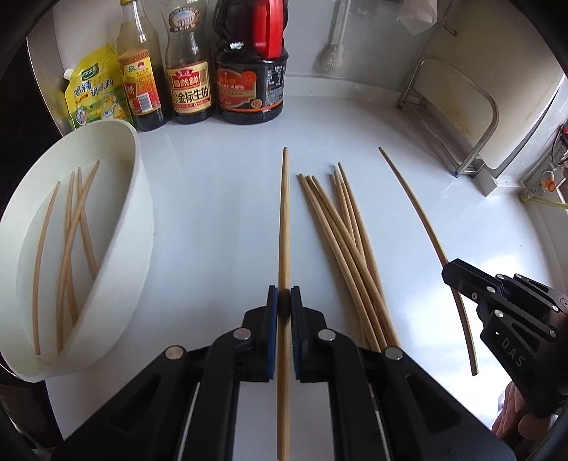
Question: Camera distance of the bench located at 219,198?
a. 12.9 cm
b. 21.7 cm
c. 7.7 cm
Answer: b.

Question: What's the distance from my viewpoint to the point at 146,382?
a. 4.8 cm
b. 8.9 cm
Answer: a.

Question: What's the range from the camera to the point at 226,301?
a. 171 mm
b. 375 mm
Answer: a.

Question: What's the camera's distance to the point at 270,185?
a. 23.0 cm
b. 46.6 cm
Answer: a.

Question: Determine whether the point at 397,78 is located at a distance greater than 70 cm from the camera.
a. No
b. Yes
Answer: a.

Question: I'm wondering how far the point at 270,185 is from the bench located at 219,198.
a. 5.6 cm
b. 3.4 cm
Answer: a.

